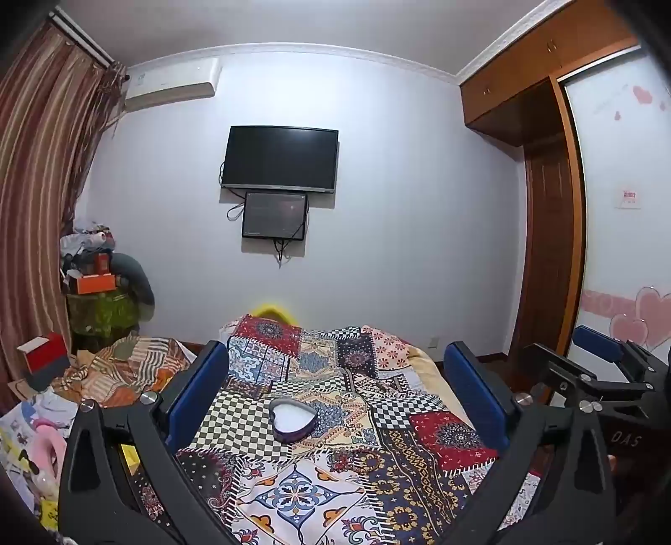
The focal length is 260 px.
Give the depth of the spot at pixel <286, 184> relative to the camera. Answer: Somewhere near 152 centimeters.
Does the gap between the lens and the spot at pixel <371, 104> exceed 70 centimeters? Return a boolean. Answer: true
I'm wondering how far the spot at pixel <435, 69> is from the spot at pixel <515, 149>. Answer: approx 106 centimeters
